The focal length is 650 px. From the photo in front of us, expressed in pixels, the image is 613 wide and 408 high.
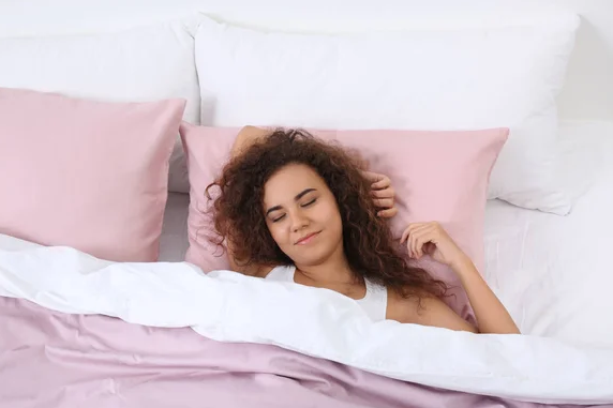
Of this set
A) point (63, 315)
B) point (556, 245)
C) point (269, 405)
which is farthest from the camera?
point (556, 245)

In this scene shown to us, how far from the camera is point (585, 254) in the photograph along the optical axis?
54.6 inches

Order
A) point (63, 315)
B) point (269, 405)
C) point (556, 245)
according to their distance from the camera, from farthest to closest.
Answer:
point (556, 245)
point (63, 315)
point (269, 405)

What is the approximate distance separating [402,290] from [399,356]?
282mm

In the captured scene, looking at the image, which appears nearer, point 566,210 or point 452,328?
point 452,328

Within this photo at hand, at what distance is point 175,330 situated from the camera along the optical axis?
44.5 inches

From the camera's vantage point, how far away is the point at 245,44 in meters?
1.56

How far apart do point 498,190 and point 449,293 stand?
0.33 metres

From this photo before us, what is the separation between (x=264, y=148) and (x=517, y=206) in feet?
2.06

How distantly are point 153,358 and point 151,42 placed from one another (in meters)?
0.84

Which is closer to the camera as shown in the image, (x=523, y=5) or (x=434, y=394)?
(x=434, y=394)

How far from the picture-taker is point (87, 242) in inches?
53.6

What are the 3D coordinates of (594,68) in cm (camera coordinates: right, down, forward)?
(71, -34, 162)

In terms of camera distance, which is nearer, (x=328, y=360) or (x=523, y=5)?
(x=328, y=360)

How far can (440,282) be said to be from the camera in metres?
1.31

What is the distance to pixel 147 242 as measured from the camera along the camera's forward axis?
1.40 metres

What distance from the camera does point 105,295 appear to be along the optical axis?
1.17 metres

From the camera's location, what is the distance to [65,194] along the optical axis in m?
1.35

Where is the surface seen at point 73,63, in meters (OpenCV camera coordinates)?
(-0.57, -0.34, 1.59)

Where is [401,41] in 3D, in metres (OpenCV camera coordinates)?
(0.22, -0.38, 1.52)

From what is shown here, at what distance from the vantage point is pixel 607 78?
1633 mm

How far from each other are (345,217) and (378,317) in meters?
0.22

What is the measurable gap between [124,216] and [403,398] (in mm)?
698
